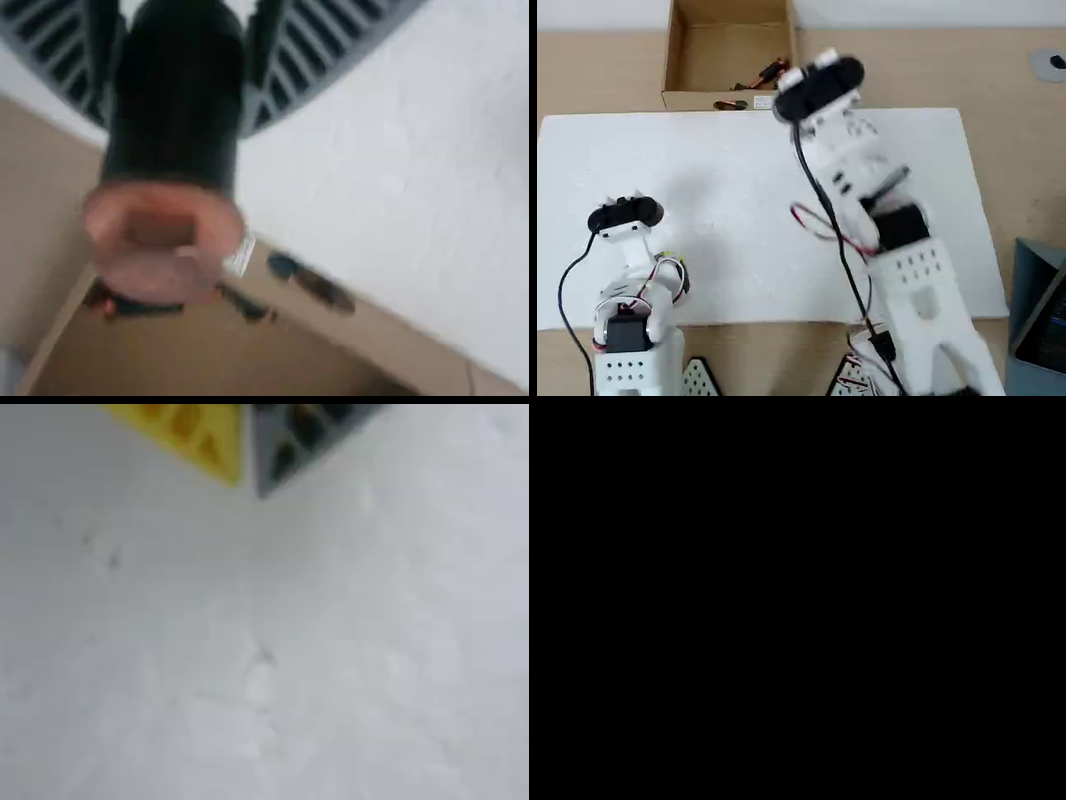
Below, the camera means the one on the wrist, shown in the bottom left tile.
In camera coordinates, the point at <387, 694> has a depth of 15.7 centimetres.
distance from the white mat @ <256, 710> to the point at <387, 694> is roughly 3.8 centimetres
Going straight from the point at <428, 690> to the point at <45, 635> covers 11.0 centimetres.
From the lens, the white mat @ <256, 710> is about 15.3 centimetres away.
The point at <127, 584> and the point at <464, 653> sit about 9.9 centimetres from each other.
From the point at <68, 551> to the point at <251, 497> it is 5.6 centimetres.
